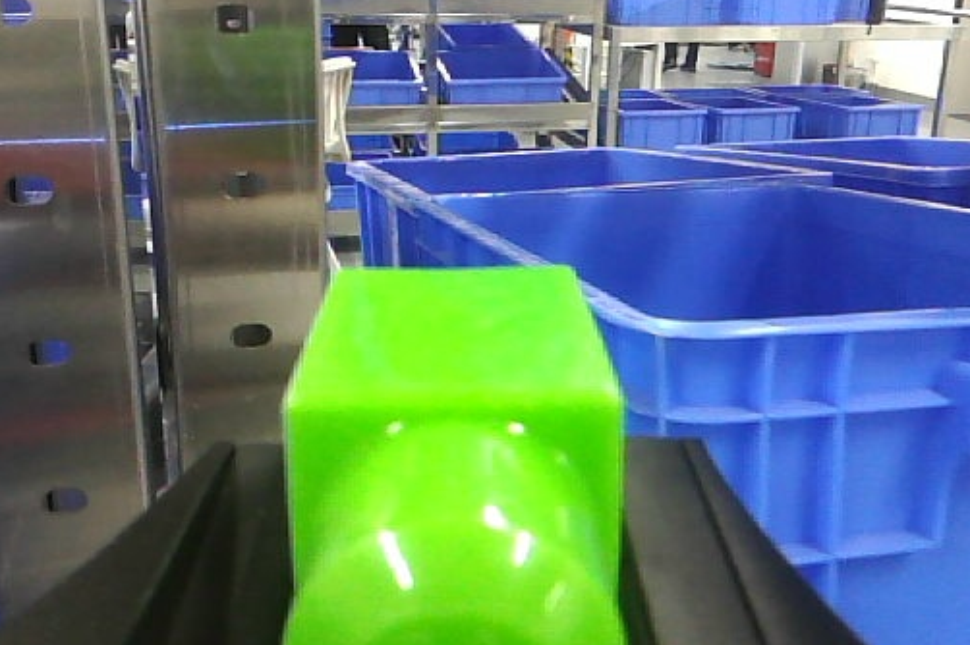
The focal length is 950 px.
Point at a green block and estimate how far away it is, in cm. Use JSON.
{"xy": [453, 369], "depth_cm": 9.0}
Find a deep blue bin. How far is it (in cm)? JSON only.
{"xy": [851, 391], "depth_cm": 29.1}
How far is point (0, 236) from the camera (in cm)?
25.5
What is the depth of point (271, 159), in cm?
26.7
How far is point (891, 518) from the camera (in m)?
0.306
